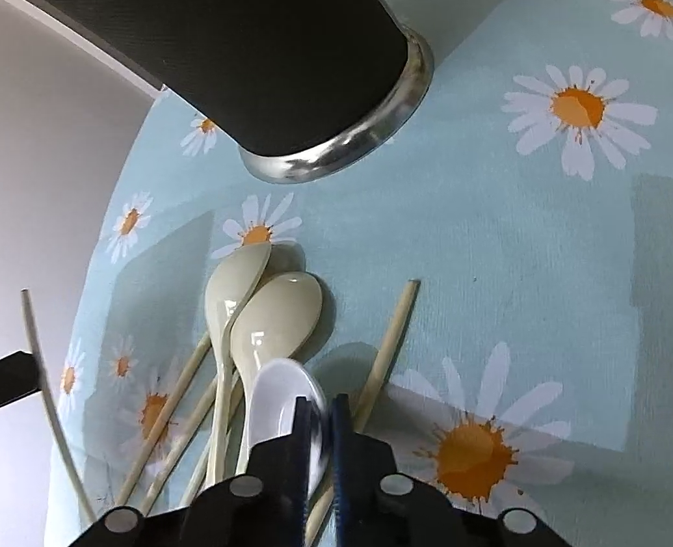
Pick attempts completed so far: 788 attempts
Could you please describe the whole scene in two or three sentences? A light blue cloth printed with white and orange daisies covers a surface, and several pale spoons and thin sticks lie on it. A black object with a shiny metallic rim is at the top, and dark gripper fingers reach in from the bottom edge. A plain greyish area is visible on the left.
What distance is point (409, 482) from the camera at? In metres, please. 0.076
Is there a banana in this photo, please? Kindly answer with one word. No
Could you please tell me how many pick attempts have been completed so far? So far, 788 attempts have been completed.
Am I right that point (629, 222) is closer to the camera than point (285, 247), or not? Write 1 for yes and 0 for no. 1
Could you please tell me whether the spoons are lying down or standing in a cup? The cream-coloured spoons are lying down on the cloth rather than standing in a cup.
What distance is the white spoon at (279, 393) from the camera at? In metres, please. 0.130
